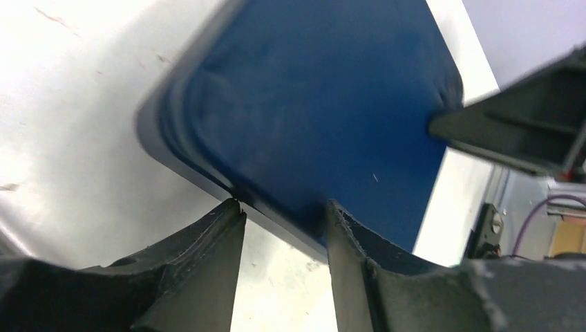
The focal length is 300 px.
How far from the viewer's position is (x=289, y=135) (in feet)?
0.466

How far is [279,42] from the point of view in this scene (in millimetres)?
139

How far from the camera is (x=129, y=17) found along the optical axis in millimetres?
154

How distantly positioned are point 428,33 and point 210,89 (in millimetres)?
179

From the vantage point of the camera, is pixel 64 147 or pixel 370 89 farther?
pixel 370 89

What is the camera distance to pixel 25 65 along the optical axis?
0.427ft

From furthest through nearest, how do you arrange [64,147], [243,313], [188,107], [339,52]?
1. [243,313]
2. [339,52]
3. [64,147]
4. [188,107]

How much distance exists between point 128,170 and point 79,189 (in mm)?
23

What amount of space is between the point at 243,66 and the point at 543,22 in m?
0.469

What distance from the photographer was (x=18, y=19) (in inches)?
5.06

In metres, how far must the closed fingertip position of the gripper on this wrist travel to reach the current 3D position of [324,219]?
0.024

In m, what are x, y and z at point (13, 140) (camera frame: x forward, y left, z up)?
(0.129, 0.121, 0.013)

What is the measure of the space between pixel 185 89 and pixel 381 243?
0.089m

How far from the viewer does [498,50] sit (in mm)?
450

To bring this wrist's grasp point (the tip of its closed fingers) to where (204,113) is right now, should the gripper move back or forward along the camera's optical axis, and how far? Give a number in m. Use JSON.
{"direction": "back", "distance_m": 0.032}

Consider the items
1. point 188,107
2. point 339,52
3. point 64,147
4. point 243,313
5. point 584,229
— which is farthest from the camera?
point 584,229

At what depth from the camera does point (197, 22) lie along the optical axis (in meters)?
0.174

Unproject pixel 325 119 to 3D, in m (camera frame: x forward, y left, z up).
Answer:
(0.156, -0.018, 0.026)

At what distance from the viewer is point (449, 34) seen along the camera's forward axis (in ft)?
1.150

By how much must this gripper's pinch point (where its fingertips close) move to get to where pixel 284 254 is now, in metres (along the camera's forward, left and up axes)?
(0.070, 0.000, -0.045)

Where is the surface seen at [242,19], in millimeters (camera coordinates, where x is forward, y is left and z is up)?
(128, 21, 65)

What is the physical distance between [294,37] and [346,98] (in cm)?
4.4

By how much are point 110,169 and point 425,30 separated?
0.734ft

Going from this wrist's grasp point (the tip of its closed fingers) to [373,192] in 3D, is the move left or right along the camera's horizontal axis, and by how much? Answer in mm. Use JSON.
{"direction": "right", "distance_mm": 54}

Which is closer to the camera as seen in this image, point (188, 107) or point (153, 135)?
point (188, 107)

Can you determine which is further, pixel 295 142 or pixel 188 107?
pixel 295 142

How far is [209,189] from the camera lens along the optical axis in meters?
0.167
